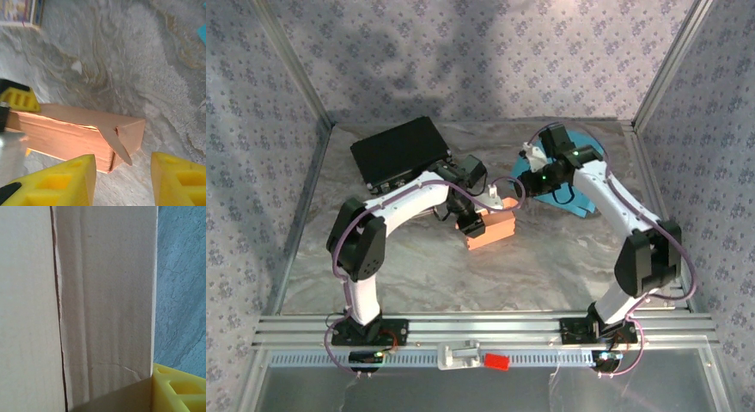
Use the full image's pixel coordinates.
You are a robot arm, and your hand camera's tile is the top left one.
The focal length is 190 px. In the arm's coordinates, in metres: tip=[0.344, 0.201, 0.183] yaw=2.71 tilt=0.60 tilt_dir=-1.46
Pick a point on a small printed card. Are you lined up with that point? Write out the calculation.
Small printed card: pixel (17, 7)
Going straight down, the gripper lands at: (164, 124)
Error right in the image ≈ -0.234 m
Error up in the image ≈ 0.196 m
Image right, in the arm's axes = (cos(yaw), sin(yaw)) = (cos(2.71), sin(2.71)) = (-0.908, 0.418)
Image up, in the arm's axes = (-sin(yaw), cos(yaw)) = (-0.418, -0.908)
Move = error right × image right + error up × image up = -0.234 × (-0.908, 0.418) + 0.196 × (-0.418, -0.908) = (0.131, -0.276) m
Goal = tip + move = (0.344, 0.201) + (0.131, -0.276) = (0.475, -0.075) m
Distance to move = √(0.131² + (-0.276)²) = 0.306 m
Lined up (within 0.02 m)? 0.306 ≥ 0.02, so no
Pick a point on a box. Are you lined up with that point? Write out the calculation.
Box: pixel (82, 131)
Going straight down, the gripper lands at: (164, 124)
Error right in the image ≈ -0.060 m
Error up in the image ≈ 0.004 m
Image right, in the arm's axes = (cos(yaw), sin(yaw)) = (cos(2.71), sin(2.71)) = (-0.908, 0.418)
Image up, in the arm's axes = (-sin(yaw), cos(yaw)) = (-0.418, -0.908)
Move = error right × image right + error up × image up = -0.060 × (-0.908, 0.418) + 0.004 × (-0.418, -0.908) = (0.053, -0.029) m
Goal = tip + move = (0.344, 0.201) + (0.053, -0.029) = (0.397, 0.172) m
Distance to move = √(0.053² + (-0.029)²) = 0.060 m
Lined up (within 0.02 m)? 0.060 ≥ 0.02, so no
